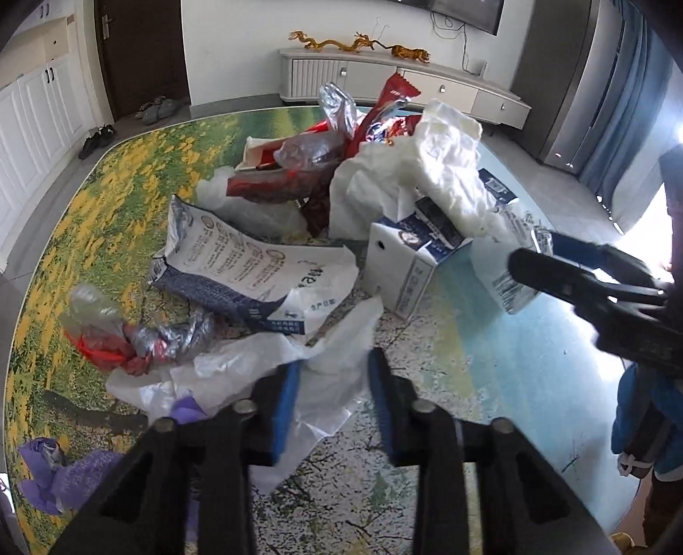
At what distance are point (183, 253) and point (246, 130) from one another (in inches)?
8.48

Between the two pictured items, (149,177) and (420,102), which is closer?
(149,177)

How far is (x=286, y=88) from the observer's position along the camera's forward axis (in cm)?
119.0

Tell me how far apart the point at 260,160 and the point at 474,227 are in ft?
0.579

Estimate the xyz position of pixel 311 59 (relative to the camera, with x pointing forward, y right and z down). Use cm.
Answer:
(106.9, -14.4, -113.4)

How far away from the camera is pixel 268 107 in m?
1.465

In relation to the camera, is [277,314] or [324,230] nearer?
[277,314]

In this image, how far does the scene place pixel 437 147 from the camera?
13.0cm

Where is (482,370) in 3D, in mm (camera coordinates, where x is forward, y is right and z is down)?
(143, 87, 56)

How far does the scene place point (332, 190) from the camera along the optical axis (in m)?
0.144

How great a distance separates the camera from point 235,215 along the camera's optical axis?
0.537 ft

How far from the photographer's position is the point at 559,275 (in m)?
0.107

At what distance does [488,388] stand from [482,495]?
9.9 cm

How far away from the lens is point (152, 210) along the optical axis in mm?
195

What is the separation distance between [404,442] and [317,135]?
16.5cm

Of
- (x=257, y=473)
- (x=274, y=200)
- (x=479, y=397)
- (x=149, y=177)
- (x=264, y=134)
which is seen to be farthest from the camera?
(x=264, y=134)

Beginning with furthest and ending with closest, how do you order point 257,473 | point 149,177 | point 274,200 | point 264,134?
point 264,134 > point 149,177 > point 274,200 > point 257,473

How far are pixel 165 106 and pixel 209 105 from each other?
0.433m

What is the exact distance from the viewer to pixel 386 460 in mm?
111

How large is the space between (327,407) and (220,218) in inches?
4.98

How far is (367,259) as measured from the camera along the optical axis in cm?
14.8

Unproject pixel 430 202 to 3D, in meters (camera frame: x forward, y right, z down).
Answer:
(0.145, 0.051, -0.043)

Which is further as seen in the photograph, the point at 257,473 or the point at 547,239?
the point at 547,239
